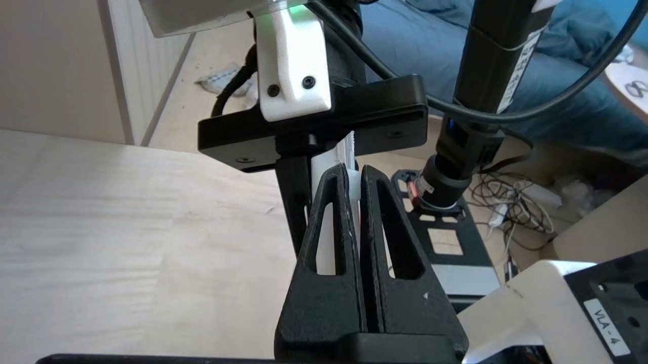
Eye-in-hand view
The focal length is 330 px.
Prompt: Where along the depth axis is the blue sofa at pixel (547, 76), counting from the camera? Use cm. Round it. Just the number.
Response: 144

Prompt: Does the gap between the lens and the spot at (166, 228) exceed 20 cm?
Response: yes

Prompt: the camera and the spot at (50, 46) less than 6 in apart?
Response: no

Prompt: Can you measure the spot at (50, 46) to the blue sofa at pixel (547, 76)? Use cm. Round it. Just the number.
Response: 172

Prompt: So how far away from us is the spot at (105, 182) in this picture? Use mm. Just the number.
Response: 303

